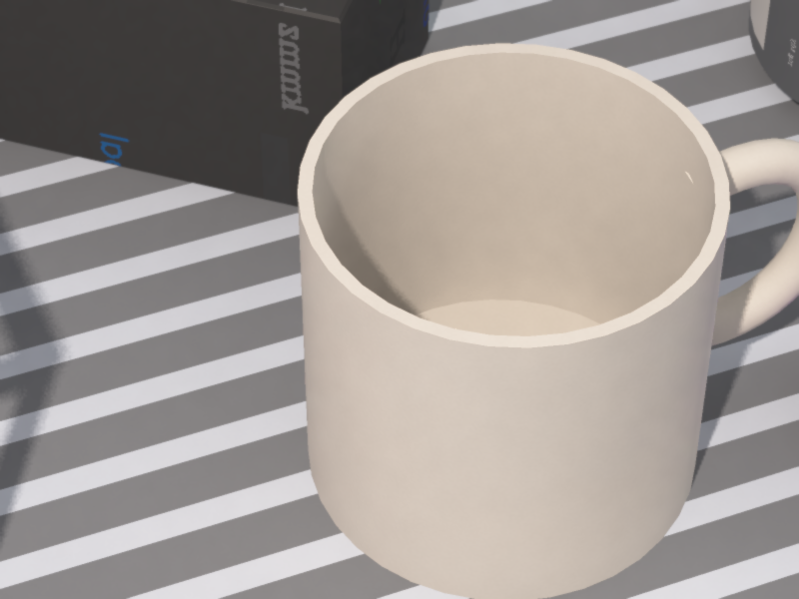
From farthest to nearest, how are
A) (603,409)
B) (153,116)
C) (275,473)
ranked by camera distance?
1. (153,116)
2. (275,473)
3. (603,409)

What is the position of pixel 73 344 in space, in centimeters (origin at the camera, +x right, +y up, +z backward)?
(-7.8, -1.1, -60.6)

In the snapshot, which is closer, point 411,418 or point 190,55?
point 411,418

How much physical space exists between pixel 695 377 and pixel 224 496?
113mm

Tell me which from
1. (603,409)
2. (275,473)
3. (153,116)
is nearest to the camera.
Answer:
(603,409)

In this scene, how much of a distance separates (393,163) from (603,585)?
104mm

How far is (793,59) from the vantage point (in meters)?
0.65

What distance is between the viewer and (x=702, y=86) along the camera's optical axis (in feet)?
2.19

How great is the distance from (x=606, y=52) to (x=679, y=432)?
164 millimetres

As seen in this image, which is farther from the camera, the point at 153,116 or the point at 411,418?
the point at 153,116

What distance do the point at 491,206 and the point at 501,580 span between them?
90 mm

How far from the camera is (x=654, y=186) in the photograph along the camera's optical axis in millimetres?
560

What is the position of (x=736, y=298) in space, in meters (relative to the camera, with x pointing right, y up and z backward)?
(0.077, 0.000, -0.581)

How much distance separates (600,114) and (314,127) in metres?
0.09

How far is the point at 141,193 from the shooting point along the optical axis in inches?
25.22

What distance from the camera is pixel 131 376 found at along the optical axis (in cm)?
59.9

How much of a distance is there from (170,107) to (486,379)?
0.514ft

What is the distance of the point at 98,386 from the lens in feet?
1.96

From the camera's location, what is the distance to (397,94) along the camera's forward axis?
0.55 meters

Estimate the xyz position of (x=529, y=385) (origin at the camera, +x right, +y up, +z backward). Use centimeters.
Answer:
(2.6, -1.7, -50.2)

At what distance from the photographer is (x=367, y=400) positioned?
524mm

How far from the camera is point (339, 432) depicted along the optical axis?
542 millimetres

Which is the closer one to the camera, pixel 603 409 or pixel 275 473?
pixel 603 409
